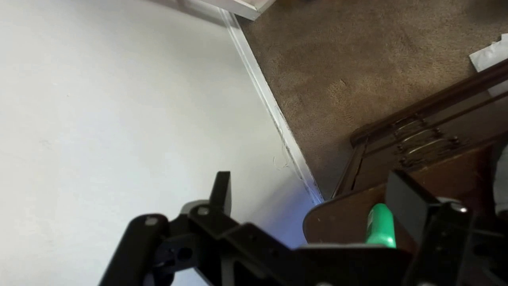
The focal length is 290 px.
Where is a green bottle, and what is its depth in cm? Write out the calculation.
Pixel: (380, 221)
Edge pixels: (367, 224), (393, 226)
Size in pixels = √((393 - 367)² + (226 - 224)²) = 26 px
Real size ≈ 2.4 cm
Distance = focal length · real size / size in pixels = 290 · 2.4 / 26 = 26.8 cm
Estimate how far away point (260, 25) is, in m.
1.13
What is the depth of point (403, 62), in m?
0.96
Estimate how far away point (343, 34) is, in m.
1.02
